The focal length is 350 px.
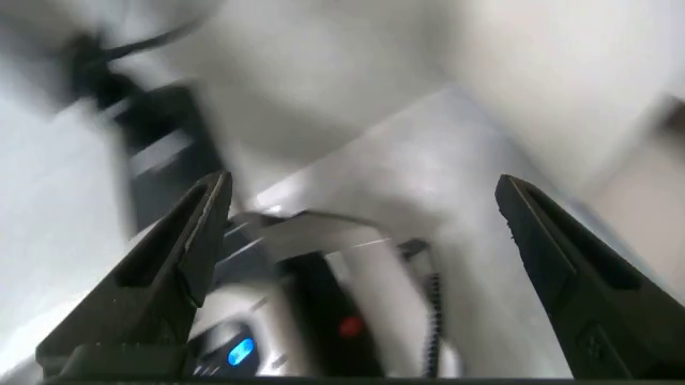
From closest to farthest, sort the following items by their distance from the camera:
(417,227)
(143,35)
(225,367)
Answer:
1. (225,367)
2. (143,35)
3. (417,227)

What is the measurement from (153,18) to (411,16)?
479 mm

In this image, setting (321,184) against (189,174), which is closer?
(189,174)

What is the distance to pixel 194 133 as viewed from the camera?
0.472 metres

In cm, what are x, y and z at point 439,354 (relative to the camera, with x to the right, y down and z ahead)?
(14.3, 23.8, 50.8)

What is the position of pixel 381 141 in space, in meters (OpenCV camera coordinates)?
(0.111, -0.138, 0.962)

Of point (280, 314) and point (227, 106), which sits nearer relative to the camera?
point (280, 314)

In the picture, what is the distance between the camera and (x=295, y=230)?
2.089 feet

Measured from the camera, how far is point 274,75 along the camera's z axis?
712 millimetres

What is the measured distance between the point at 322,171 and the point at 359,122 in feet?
0.605

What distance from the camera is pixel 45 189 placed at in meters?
0.696

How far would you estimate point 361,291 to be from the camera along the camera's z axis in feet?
1.844

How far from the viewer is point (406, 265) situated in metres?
0.566

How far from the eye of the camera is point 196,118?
1.582 feet

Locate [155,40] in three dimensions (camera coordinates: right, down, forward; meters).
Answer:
(-0.307, -0.252, 0.574)

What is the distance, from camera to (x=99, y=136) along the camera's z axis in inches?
25.44

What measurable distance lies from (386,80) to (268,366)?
0.689m

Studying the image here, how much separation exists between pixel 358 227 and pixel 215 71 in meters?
0.398

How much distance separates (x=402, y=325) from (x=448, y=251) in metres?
0.307

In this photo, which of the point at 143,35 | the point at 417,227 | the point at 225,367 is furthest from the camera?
the point at 417,227

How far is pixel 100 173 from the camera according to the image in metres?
0.718

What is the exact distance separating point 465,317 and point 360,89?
22.16 inches
